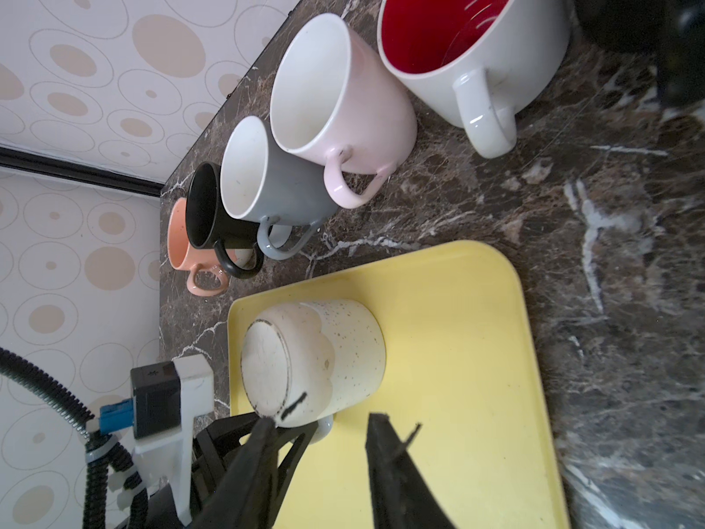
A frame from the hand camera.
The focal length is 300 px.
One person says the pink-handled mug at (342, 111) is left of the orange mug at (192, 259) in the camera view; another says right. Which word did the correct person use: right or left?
Right.
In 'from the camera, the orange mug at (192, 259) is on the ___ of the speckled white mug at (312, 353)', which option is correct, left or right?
Left.
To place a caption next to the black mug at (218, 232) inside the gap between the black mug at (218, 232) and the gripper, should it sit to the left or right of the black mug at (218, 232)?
Right.
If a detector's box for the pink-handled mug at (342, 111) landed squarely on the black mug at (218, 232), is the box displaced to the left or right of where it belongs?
Left.
